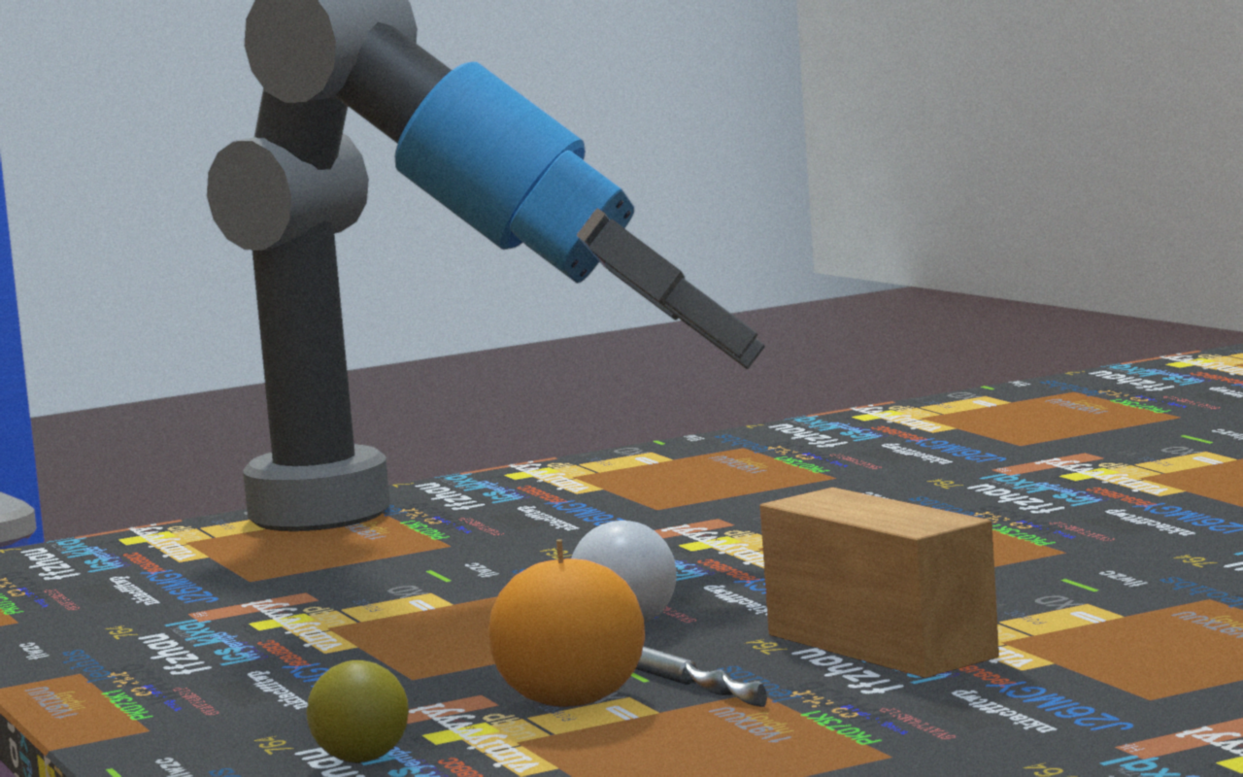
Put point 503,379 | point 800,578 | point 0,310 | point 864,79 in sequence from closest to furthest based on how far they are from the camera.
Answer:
1. point 800,578
2. point 0,310
3. point 503,379
4. point 864,79

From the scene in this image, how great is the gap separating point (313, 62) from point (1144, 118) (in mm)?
4571

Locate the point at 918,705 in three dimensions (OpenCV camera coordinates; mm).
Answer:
(127, 135, 1296)

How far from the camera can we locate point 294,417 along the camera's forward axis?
172.7 cm

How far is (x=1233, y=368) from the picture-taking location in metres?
1.998

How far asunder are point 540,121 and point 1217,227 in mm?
4442

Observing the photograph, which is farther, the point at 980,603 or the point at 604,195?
the point at 604,195

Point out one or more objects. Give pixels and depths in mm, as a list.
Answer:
- ball (357, 711): 1253 mm

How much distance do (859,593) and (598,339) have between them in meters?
4.964

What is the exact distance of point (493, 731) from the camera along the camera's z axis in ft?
4.282

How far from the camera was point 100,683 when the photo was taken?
143.3 cm

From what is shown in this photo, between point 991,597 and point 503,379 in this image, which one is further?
point 503,379

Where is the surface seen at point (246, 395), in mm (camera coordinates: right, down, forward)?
(-739, 14, 5971)

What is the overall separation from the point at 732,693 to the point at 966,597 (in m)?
0.113

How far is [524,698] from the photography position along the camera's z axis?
4.436ft

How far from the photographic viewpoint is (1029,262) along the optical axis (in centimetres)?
635.0

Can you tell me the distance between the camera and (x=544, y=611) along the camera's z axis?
130.5cm

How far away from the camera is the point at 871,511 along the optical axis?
1383 mm
